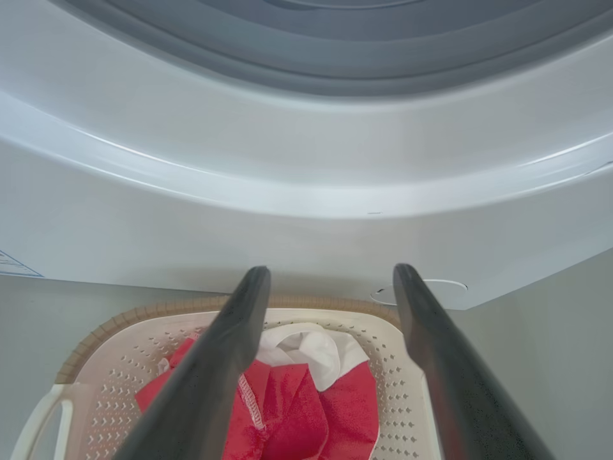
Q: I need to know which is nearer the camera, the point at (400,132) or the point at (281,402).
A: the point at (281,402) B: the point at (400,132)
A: B
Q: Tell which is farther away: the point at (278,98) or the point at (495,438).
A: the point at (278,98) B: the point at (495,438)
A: A
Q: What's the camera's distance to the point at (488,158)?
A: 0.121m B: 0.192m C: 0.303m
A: B
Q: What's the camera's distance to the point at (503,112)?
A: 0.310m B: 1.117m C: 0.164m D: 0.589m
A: C
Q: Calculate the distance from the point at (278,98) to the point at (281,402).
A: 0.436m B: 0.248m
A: B
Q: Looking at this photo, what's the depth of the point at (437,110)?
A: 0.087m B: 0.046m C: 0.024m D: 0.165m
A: D
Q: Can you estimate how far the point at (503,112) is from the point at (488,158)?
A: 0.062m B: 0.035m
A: B
